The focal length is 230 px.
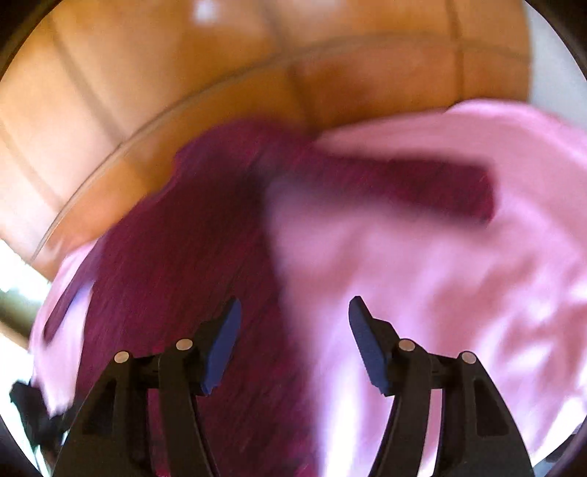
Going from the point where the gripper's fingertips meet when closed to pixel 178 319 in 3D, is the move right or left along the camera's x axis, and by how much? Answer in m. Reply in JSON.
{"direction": "left", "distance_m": 0.115}

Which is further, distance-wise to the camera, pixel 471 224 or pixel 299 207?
pixel 299 207

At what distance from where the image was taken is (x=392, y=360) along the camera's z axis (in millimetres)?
70

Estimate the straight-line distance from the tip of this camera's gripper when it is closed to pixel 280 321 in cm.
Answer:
5.8

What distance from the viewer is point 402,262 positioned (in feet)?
0.576

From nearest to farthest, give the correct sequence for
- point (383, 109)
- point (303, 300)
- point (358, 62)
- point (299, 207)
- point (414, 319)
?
point (414, 319)
point (303, 300)
point (299, 207)
point (358, 62)
point (383, 109)

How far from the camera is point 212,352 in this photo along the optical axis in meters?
0.074

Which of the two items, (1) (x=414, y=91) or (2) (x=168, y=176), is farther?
(2) (x=168, y=176)

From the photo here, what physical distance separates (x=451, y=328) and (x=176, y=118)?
55.4cm

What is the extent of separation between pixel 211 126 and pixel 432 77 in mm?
527

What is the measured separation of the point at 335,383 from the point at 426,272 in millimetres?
113

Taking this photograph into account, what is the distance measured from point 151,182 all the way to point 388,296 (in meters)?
0.576

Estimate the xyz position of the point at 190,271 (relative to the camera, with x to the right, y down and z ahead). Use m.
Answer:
(-0.113, 0.027, 0.229)

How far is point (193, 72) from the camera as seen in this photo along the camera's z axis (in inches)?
12.18

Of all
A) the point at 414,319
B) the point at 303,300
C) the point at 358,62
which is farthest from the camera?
the point at 358,62

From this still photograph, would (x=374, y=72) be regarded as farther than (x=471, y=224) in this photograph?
Yes

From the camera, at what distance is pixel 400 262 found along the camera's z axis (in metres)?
0.176

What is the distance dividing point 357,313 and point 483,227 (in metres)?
0.176

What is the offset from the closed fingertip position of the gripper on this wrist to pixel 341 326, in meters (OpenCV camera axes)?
(0.035, 0.025, 0.034)

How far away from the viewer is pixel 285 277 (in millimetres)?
205

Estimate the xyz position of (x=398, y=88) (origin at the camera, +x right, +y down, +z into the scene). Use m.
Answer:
(0.234, -0.355, 0.379)

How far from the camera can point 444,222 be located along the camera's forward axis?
7.28 inches

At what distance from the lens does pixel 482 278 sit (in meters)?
0.143

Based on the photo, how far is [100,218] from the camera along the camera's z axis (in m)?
0.516

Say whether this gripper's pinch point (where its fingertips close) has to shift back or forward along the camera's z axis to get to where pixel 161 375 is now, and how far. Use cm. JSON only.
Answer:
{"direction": "back", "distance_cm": 7.4}

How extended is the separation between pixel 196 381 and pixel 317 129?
499mm

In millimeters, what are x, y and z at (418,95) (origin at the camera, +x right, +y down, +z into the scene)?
(291, -353, 385)
